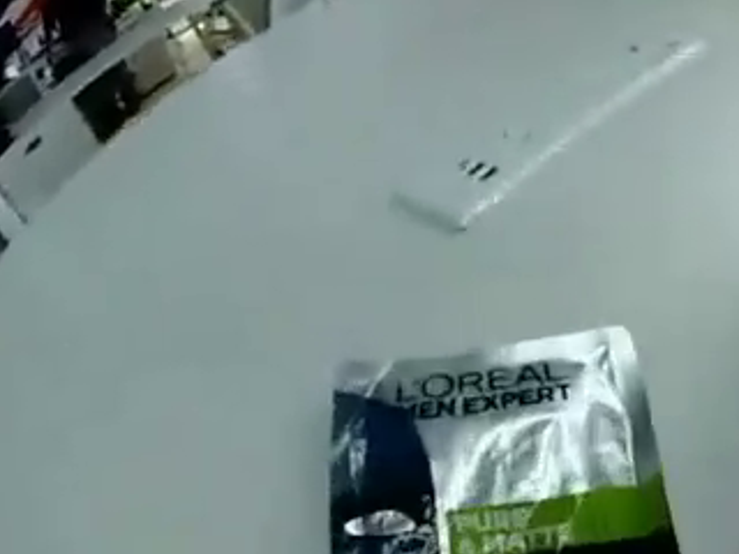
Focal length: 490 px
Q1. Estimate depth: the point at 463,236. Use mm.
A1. ~233 mm

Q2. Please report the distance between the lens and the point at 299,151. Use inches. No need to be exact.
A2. ~14 in

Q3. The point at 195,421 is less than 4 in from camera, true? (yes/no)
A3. no

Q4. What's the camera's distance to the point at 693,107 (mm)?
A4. ~253 mm

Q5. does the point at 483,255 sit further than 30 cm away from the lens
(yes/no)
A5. no

